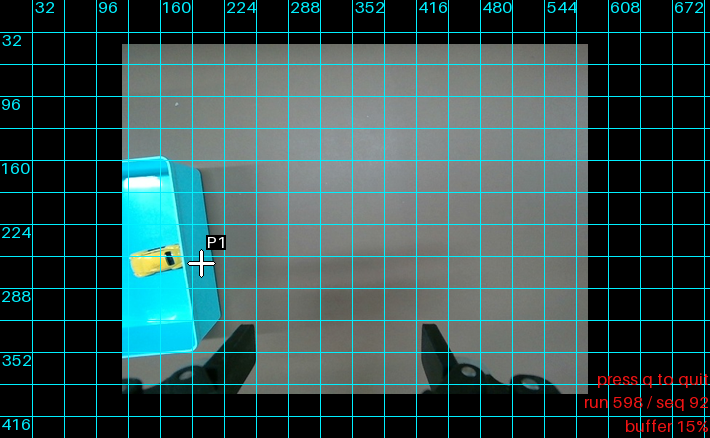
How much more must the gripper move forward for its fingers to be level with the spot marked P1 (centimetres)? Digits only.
33.5
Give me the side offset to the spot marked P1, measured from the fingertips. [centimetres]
left by 27.0
